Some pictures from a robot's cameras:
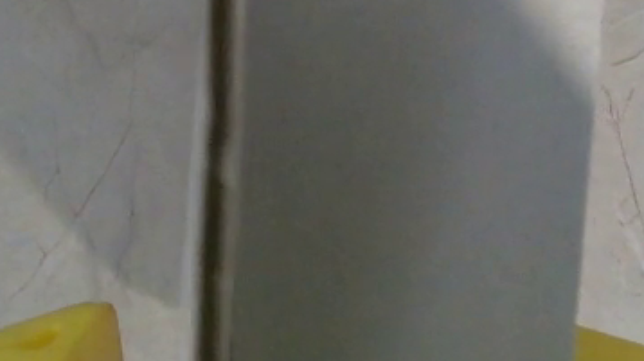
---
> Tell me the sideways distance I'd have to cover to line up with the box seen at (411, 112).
1.0 centimetres right
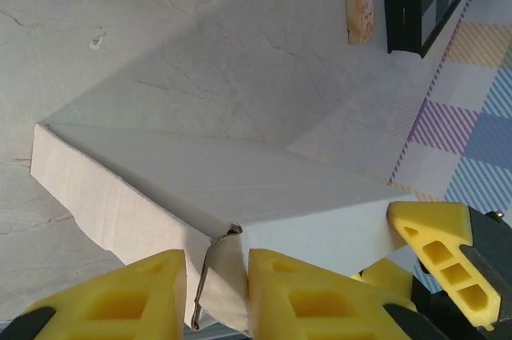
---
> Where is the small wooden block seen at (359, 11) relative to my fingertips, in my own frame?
14.3 centimetres right / 2.6 centimetres up / 29.8 centimetres forward
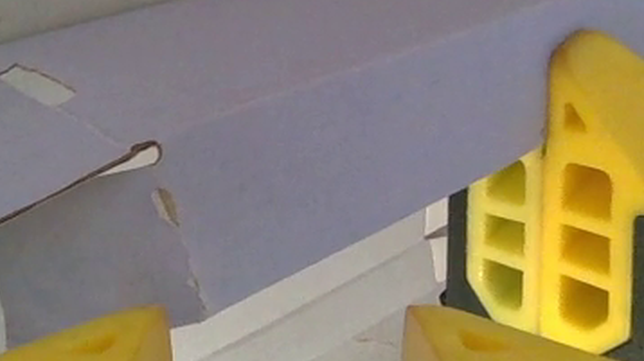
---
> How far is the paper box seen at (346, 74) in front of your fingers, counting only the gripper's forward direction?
approx. 3.4 centimetres
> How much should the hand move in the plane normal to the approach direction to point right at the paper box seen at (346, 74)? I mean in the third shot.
1.0 centimetres right / 2.3 centimetres up
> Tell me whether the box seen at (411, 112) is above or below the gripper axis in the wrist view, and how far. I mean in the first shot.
4.4 centimetres up
